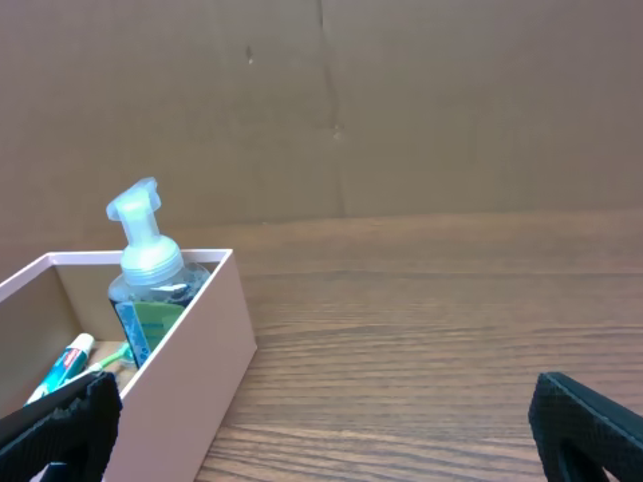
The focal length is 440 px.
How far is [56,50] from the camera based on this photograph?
23.35 inches

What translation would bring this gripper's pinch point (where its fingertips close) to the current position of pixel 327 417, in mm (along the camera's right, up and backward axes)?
(5, -97, -229)

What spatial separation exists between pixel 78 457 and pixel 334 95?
53.9 cm

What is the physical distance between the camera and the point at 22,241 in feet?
2.365

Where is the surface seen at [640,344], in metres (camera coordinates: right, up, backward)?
(0.258, -0.084, -0.349)

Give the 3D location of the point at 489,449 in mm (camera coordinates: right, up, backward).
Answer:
(110, -136, -284)

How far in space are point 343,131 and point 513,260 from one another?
0.886ft

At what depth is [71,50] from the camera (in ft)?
1.935

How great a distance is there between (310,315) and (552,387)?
360mm

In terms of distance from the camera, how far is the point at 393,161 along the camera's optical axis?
0.594 metres

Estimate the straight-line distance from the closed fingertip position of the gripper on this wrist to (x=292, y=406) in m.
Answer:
0.261

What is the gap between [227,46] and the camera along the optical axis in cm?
55.7

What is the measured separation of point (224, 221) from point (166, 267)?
37.1cm

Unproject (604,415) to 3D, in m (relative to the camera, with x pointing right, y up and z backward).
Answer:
(0.046, -0.029, -0.071)

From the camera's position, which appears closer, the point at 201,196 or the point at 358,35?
the point at 358,35

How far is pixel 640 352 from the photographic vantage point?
0.340 meters

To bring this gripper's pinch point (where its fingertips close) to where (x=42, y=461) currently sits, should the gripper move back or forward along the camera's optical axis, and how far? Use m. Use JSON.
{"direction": "back", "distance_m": 0.022}

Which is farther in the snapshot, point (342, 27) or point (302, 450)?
point (342, 27)

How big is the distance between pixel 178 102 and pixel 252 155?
124 mm

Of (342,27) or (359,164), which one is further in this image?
(359,164)

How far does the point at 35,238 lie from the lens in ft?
2.361

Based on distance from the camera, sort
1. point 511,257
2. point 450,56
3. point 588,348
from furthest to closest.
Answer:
point 450,56
point 511,257
point 588,348

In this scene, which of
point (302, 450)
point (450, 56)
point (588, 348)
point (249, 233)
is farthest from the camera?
point (249, 233)

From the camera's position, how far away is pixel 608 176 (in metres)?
0.553

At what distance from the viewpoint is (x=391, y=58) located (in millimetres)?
533

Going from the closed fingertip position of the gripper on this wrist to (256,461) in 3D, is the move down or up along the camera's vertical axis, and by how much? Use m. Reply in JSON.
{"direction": "down", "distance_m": 0.117}

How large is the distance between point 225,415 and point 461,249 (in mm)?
330
